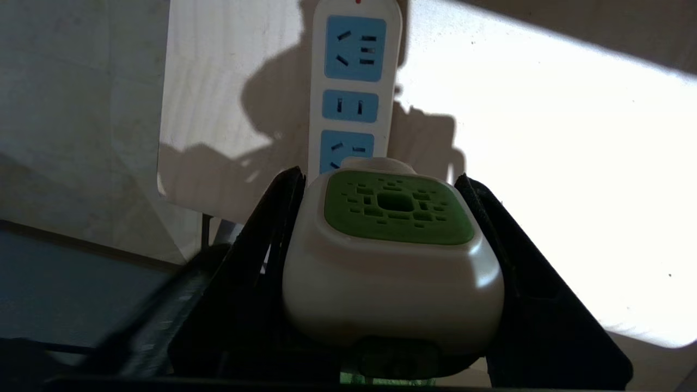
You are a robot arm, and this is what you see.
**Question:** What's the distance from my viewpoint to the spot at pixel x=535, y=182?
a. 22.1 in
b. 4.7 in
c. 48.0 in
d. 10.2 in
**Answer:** d

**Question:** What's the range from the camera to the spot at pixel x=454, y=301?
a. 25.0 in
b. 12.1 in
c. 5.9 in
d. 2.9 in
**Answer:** d

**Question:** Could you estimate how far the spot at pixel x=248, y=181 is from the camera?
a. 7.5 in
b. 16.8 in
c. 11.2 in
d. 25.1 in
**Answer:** c

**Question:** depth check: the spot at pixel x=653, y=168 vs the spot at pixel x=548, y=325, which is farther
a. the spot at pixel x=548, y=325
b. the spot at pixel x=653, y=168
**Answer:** b

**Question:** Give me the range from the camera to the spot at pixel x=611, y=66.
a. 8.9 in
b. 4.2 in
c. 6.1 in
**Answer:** a

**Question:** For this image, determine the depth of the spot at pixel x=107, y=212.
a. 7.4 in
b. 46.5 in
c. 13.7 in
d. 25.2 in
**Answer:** b

